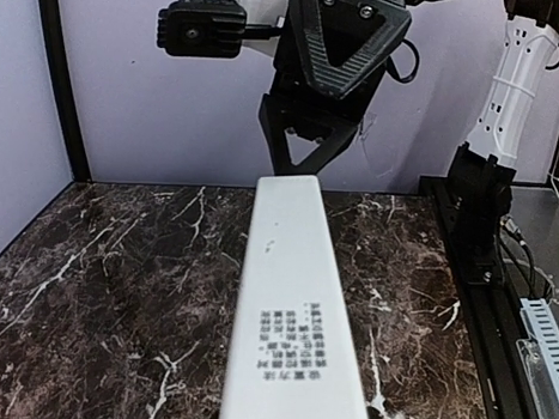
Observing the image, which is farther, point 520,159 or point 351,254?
point 520,159

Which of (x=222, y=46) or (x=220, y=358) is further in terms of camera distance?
(x=220, y=358)

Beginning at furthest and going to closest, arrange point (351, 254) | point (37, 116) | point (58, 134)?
point (58, 134), point (37, 116), point (351, 254)

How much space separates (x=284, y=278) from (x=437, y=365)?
36.3 centimetres

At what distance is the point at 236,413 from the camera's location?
0.234 ft

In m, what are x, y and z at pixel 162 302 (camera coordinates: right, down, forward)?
(-0.149, 0.117, 0.497)

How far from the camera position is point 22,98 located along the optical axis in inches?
25.43

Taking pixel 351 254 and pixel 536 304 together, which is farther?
pixel 351 254

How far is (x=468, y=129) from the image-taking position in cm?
70.6

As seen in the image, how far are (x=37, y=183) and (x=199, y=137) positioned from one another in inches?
13.30

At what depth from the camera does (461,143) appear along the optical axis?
0.720m

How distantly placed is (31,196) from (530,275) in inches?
33.88

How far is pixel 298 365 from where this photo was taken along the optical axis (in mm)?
83

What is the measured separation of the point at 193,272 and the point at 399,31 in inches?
17.11

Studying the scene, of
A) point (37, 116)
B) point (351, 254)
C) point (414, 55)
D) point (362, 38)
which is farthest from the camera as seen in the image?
point (37, 116)

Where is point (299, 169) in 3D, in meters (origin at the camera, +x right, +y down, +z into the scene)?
(0.012, -0.023, 0.232)

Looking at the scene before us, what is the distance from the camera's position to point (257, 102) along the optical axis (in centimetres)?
73.1

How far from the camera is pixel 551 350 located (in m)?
0.390

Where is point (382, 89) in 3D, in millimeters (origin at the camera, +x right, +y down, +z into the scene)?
(183, -215, 697)

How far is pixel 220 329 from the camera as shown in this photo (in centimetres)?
45.8

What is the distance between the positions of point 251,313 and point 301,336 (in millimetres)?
15

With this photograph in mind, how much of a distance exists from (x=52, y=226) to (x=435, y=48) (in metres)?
0.740

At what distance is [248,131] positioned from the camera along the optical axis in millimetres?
763
